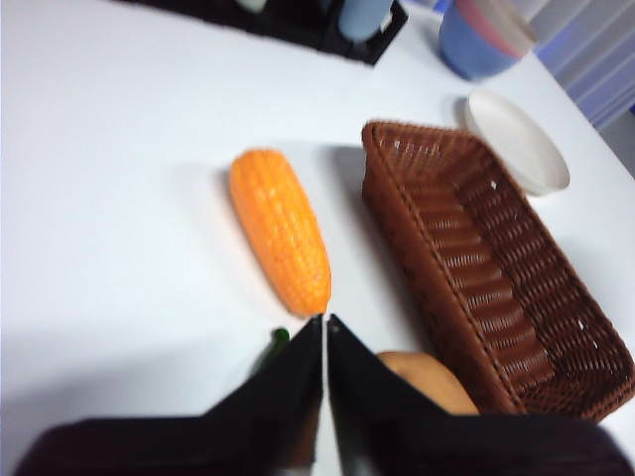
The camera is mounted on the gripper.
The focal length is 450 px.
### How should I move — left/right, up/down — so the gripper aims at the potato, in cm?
right 6.3 and down 10.8

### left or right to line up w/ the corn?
left

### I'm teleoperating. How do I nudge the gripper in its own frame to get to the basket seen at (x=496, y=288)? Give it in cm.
right 17.1, down 13.2 and forward 28.9

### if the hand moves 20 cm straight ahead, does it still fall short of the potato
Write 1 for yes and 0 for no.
0

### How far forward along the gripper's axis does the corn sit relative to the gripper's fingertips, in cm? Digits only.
18.2

